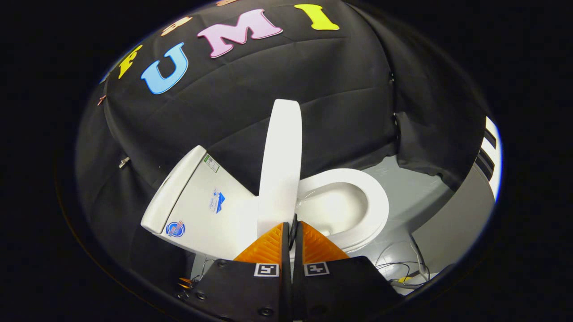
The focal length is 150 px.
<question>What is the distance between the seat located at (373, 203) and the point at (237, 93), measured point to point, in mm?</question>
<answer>736</answer>
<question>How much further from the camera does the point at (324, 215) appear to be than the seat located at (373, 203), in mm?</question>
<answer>190</answer>
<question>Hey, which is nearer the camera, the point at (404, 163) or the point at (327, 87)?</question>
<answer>point at (327, 87)</answer>
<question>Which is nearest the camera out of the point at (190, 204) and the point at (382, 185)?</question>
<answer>point at (190, 204)</answer>
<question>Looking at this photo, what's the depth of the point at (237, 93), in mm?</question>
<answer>571</answer>
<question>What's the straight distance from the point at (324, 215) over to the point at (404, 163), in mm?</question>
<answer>789</answer>
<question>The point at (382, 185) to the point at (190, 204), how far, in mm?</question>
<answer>990</answer>
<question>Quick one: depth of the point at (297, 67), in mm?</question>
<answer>527</answer>
